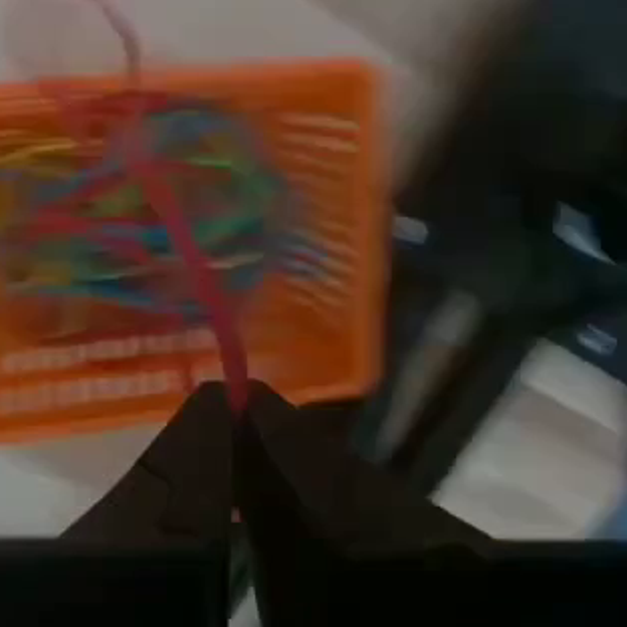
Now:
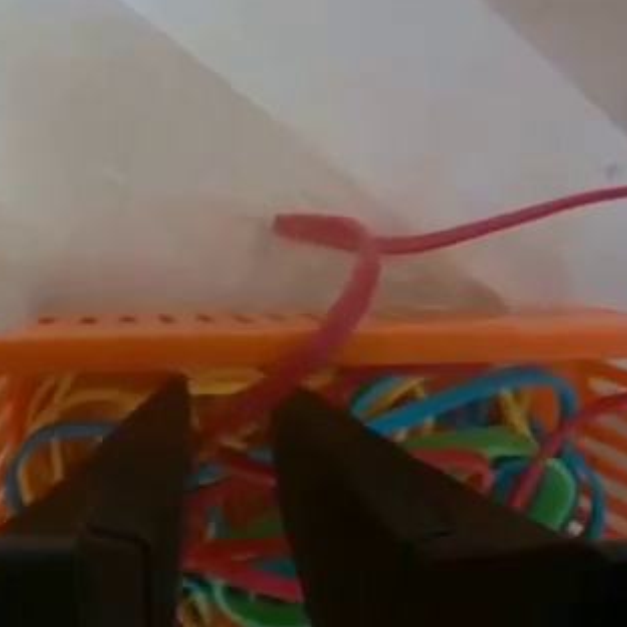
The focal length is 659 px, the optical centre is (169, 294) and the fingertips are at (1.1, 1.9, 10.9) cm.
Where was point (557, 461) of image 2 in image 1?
[261, 181]
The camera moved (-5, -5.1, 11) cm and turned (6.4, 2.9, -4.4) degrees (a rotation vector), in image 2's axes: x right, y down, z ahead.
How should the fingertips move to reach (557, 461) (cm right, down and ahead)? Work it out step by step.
In image 1: (261, 181)
Lens distortion: small
Without the rotation = (261, 181) rotated by (-6.4, -2.9, 4.4) degrees = (232, 262)
Disparity in x = 232 - 557 = -325 px
Pixels from centre = 232 - 169 = 63 px
Depth = (focal length * move right - pixels from centre * move ahead) / disparity = (659 * (-5) - 63 * 11) / (-325) = (-3295 - 693) / (-325) = -3988 / (-325) = 12.3 cm
Right of the camera = (x - centre x) * depth / focal length = (557 - 169) * 12.3 / 659 = 7.2 cm
Down from the camera = (y - centre y) * depth / focal length = (461 - 294) * 12.3 / 659 = 3.1 cm
From the fingertips = (right, down, depth) - fingertips = (7.2, 3.1, 12.3) - (1.1, 1.9, 10.9) = (6.1, 1.2, 1.4) cm
Is that point where the fingertips would close? no
